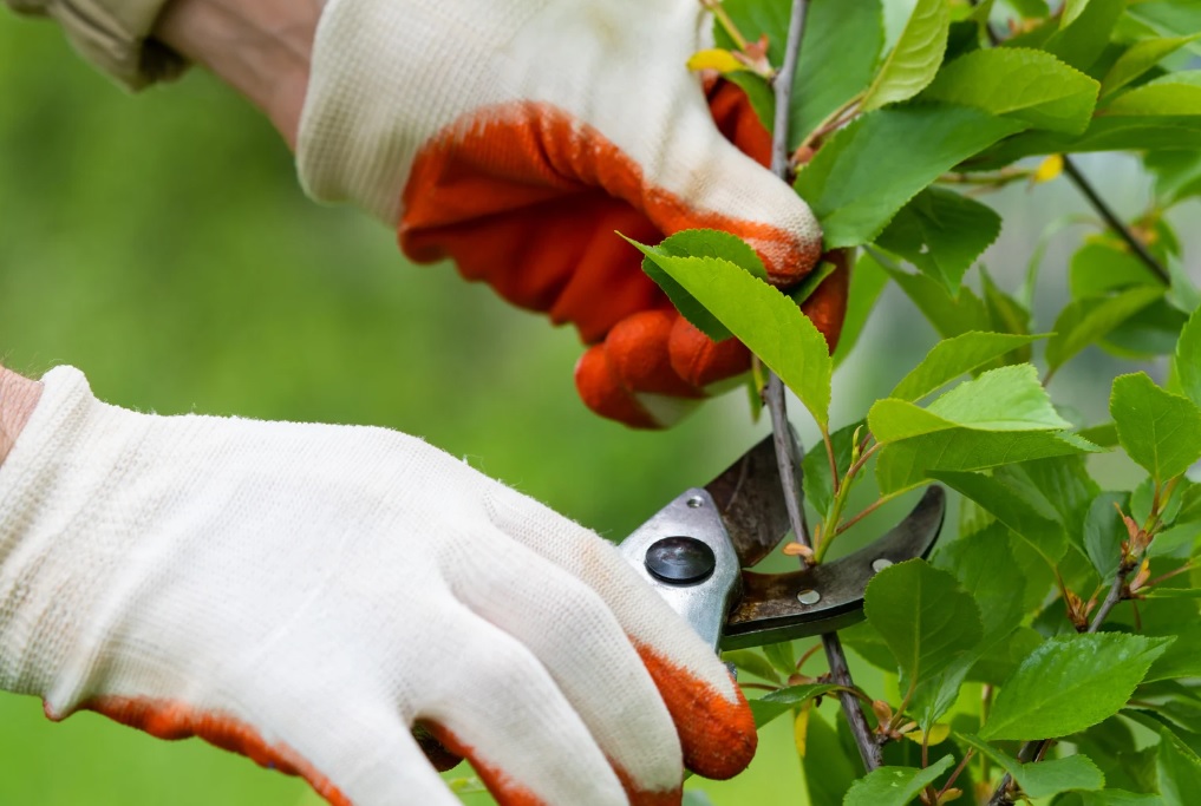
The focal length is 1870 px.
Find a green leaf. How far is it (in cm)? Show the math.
Position in the image: (905, 156)
Edge pixels: (810, 207), (1012, 120)
Apparent size = sqrt((1012 - 810)^2 + (207 - 120)^2) = 220 px
Actual size: about 5.6 cm
Distance from the camera = focal length * actual size / apparent size = 1870 * 5.6 / 220 = 47.6 cm
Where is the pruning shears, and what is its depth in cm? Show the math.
Position in the image: (743, 538)
Edge pixels: (622, 554), (925, 556)
Apparent size = sqrt((925 - 622)^2 + (556 - 554)^2) = 303 px
Actual size: about 7.7 cm
Distance from the camera = focal length * actual size / apparent size = 1870 * 7.7 / 303 = 47.5 cm
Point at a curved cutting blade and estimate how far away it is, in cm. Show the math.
Position in the image: (828, 583)
Edge pixels: (722, 643), (945, 511)
Apparent size = sqrt((945 - 722)^2 + (643 - 511)^2) = 259 px
Actual size: about 6.5 cm
Distance from the camera = focal length * actual size / apparent size = 1870 * 6.5 / 259 = 46.9 cm
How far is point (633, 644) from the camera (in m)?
0.444
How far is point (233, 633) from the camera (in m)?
0.429
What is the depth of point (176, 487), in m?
0.455
